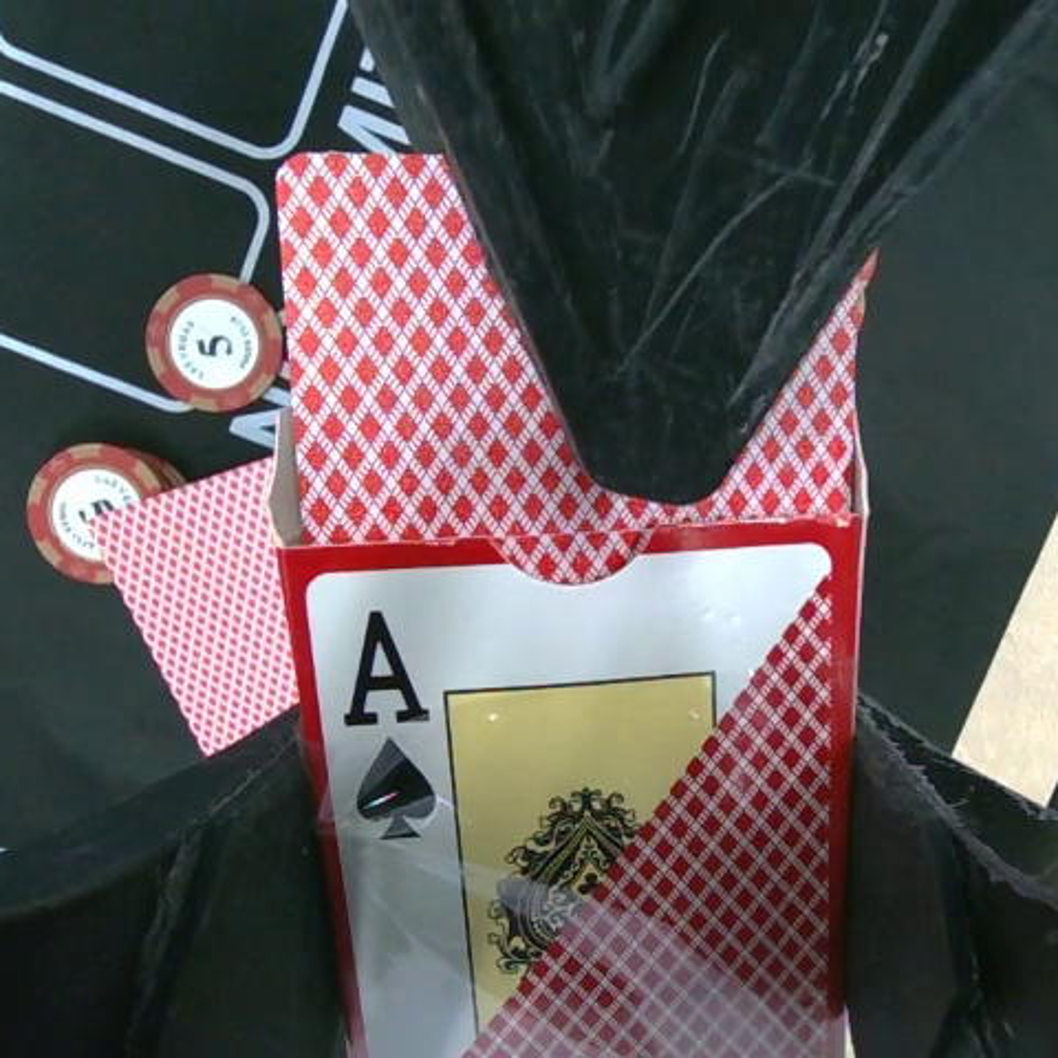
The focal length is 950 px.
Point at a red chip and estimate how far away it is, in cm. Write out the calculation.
Location: (217, 336)
Edges: (213, 274), (213, 411)
Span in the image = 411 - 274 = 137 px
Actual span ≈ 4.0 cm
Depth = focal length · actual span / span in the image = 950 · 4.0 / 137 = 27.7 cm
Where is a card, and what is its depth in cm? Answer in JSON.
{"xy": [611, 662], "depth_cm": 10.7}
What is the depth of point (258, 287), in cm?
27.8
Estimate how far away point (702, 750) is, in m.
0.111
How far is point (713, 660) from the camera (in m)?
0.109
